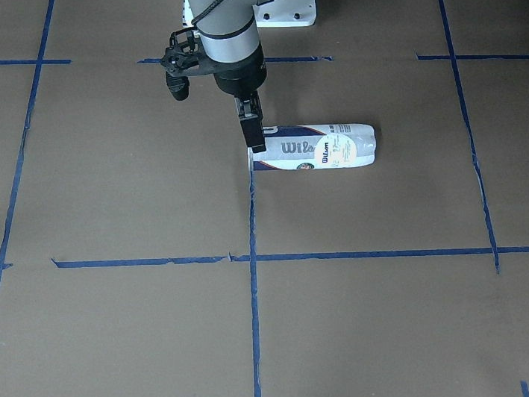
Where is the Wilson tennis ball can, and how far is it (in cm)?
(310, 146), 85.7 cm
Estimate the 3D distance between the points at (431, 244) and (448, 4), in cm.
53.5
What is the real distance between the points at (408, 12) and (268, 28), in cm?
29.4
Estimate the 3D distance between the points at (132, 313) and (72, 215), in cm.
19.7
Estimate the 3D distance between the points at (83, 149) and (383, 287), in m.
0.560
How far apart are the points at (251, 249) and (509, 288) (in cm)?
42.1
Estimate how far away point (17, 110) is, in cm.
92.4
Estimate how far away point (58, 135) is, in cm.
91.3
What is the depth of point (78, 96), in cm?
93.7
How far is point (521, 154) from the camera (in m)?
0.937
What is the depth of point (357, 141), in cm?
85.4
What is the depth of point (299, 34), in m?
1.023
